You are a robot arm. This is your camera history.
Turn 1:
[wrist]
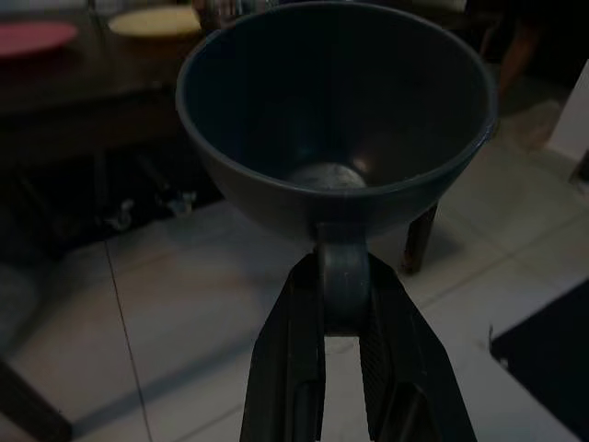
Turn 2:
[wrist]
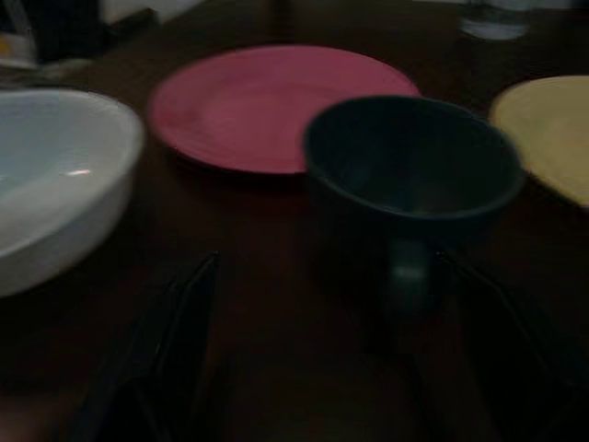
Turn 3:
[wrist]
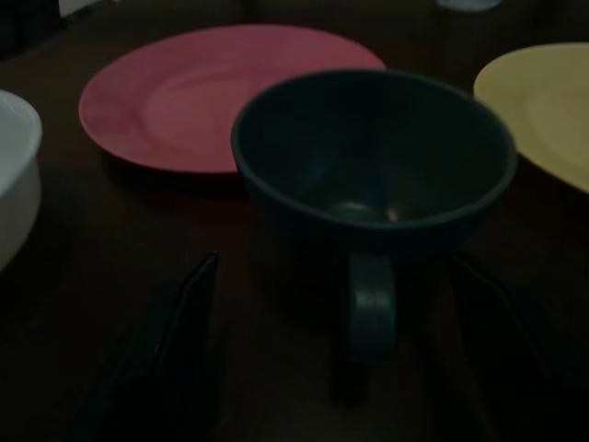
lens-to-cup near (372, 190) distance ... 18.1 centimeters
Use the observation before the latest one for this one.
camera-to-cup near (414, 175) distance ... 19.8 centimeters
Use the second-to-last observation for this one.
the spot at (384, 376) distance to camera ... 13.9 centimeters
